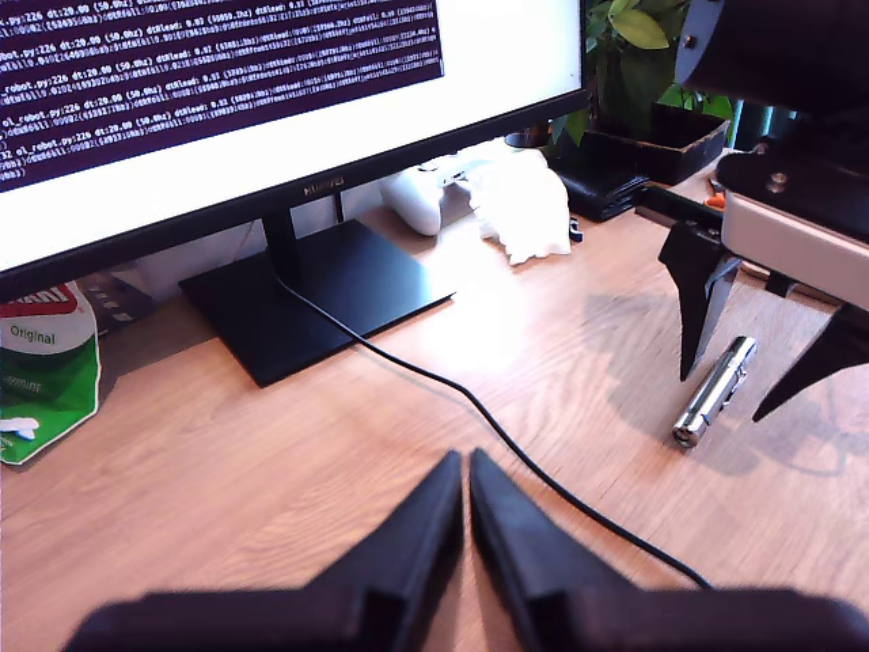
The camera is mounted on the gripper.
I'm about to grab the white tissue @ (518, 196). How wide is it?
4 in
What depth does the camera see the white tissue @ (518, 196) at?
23 in
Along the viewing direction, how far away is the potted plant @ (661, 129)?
30 in
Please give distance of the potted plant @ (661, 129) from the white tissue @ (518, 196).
11 in
